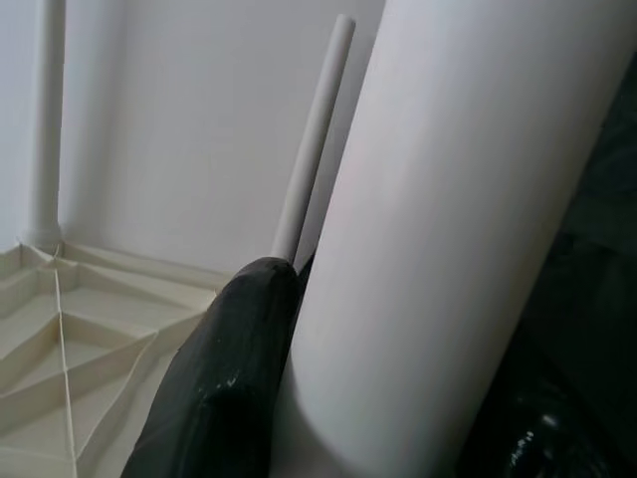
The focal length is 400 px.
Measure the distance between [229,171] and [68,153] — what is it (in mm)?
192

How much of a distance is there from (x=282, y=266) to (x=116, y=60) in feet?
1.585

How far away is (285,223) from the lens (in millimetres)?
508

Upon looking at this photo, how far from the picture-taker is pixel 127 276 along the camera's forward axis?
1.715 ft

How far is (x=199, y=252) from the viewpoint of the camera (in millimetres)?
527

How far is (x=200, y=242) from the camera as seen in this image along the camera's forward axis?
0.525 meters

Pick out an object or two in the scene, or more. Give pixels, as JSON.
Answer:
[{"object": "thick tube", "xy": [448, 229]}]

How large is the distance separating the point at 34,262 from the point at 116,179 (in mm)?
148

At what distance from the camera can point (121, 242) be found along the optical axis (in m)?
0.520

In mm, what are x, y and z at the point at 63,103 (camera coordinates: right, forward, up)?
(-296, 470, 150)

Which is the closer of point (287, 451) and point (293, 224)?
point (287, 451)

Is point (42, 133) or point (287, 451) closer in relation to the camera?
point (287, 451)

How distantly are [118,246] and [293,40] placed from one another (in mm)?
335

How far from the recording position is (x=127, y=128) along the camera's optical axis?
48.2 centimetres

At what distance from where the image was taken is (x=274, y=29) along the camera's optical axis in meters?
0.455

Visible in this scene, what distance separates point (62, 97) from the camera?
1.513 ft

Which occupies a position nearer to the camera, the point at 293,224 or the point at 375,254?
the point at 375,254

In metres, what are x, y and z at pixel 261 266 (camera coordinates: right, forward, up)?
(-0.011, 0.077, -0.006)
